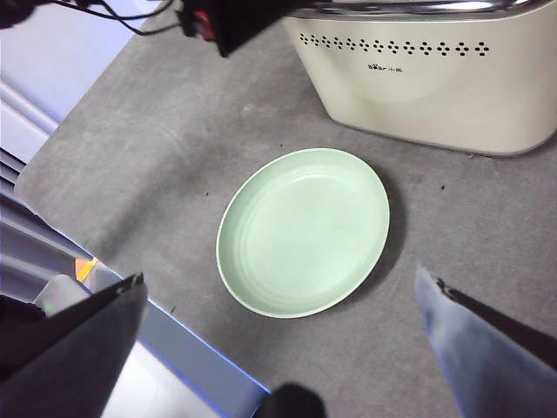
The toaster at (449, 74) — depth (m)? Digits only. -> 0.309
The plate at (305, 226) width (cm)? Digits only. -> 19.6
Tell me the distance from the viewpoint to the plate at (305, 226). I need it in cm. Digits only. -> 43.1
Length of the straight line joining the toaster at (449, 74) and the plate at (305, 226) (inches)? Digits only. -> 8.1
